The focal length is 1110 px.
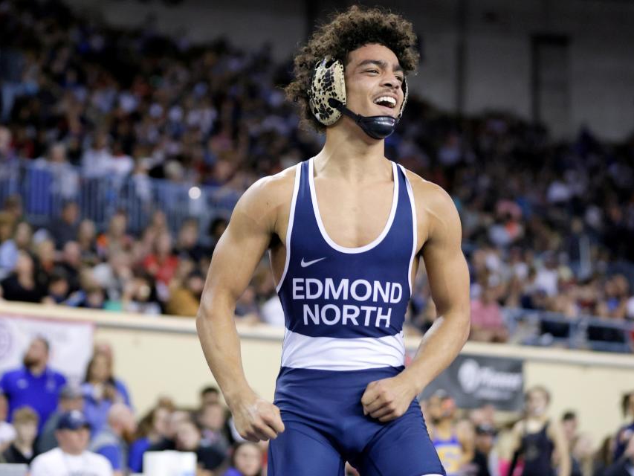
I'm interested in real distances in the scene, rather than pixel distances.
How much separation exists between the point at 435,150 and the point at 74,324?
537 inches

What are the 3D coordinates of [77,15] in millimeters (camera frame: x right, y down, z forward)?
(-4549, -4232, 21155)

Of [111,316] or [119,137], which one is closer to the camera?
[111,316]

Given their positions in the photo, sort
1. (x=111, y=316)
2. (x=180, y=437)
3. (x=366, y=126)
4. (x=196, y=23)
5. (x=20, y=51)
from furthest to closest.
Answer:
(x=196, y=23) → (x=20, y=51) → (x=111, y=316) → (x=180, y=437) → (x=366, y=126)

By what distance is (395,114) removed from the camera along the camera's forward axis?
4129 millimetres

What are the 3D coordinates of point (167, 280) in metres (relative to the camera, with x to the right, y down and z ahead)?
(-1.65, 0.46, 12.25)

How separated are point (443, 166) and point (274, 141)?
459 cm

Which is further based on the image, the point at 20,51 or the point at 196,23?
the point at 196,23

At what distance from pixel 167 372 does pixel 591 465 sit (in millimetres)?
4597

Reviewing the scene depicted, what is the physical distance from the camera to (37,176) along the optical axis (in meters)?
13.2

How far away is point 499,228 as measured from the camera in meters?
18.9

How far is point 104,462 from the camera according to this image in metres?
8.08

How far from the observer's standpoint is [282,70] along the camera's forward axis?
23.0m

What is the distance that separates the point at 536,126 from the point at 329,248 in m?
23.5

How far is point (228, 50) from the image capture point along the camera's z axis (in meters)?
22.7

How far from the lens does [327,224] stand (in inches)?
156

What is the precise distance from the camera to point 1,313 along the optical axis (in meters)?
9.93

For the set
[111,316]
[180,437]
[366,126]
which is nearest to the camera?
[366,126]

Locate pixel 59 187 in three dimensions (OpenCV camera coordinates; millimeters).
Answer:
(-3085, -609, 13315)

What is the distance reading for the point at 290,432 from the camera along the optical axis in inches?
150

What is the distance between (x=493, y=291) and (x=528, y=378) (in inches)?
62.1

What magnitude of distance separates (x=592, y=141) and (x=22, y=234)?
18.1 meters

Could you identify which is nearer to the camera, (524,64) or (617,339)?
(617,339)
